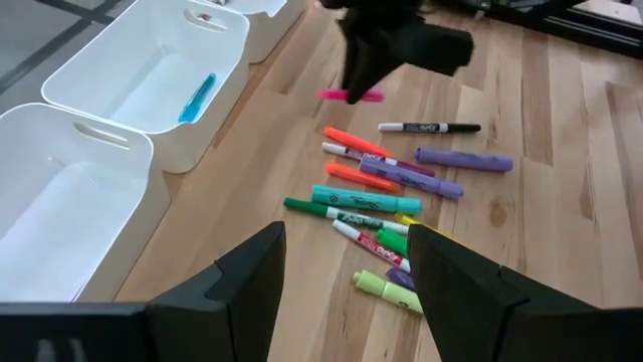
Q1. Suppose something hits the purple marker @ (489, 162) on the side next to the white cap @ (385, 126). Does the purple marker @ (489, 162) move right or left in the image?
(A) left (B) right
A1. B

Q2. If a tool sweeps the purple marker @ (489, 162) rightward in the camera image, does the purple marker @ (489, 162) get closer to the teal marker @ (334, 196)?
(A) no (B) yes
A2. A

